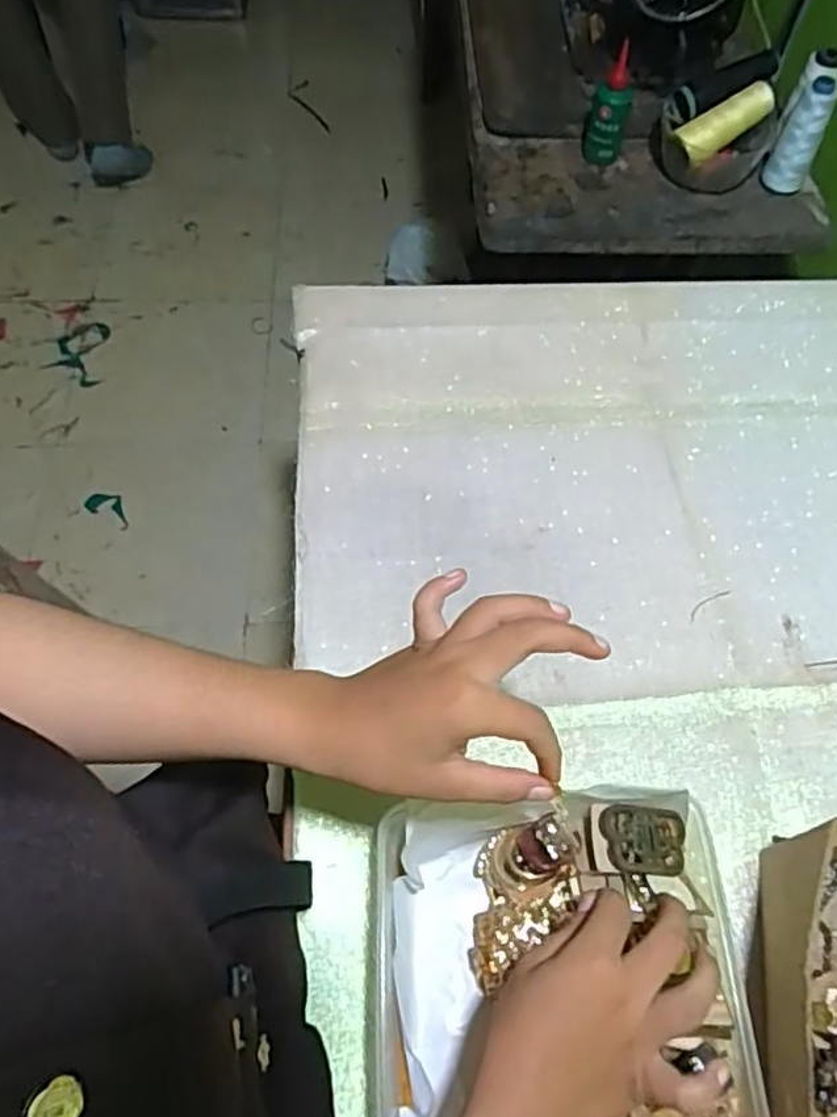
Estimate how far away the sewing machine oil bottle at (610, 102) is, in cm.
82.6
